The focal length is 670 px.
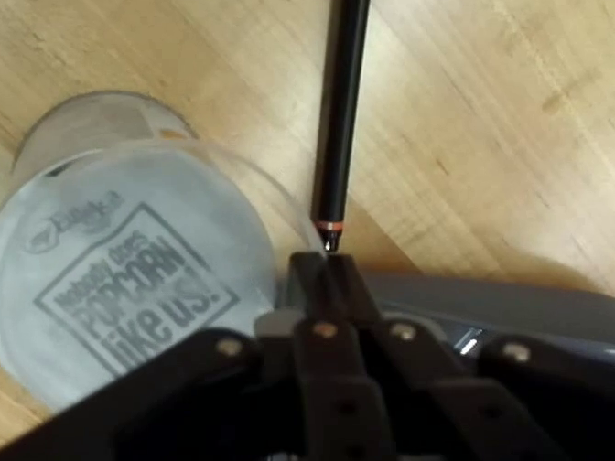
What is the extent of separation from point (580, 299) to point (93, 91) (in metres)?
0.213

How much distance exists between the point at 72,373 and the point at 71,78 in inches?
4.43

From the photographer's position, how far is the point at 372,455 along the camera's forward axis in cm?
8.8

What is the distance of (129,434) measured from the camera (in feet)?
0.303

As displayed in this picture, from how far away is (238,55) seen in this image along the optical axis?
24.3cm

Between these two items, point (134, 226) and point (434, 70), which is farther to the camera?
point (434, 70)

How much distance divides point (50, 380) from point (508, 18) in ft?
0.695

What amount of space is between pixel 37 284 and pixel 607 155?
0.245m

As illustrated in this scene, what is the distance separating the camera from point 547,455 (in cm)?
9.3

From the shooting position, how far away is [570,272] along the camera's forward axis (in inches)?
12.64

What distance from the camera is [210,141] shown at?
0.821 ft

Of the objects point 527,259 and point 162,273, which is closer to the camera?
point 162,273

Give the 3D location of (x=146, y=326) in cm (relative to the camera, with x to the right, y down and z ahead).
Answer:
(-4.1, 2.4, 16.7)

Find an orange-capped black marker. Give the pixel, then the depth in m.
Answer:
(348, 72), 0.247 m

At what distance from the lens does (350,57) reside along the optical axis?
245 millimetres

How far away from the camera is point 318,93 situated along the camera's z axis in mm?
256

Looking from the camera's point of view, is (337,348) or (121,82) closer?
(337,348)

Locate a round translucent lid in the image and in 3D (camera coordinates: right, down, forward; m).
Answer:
[133,283], at (-0.043, 0.013, 0.163)

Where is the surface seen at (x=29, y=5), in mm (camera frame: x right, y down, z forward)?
(-93, -76, 215)
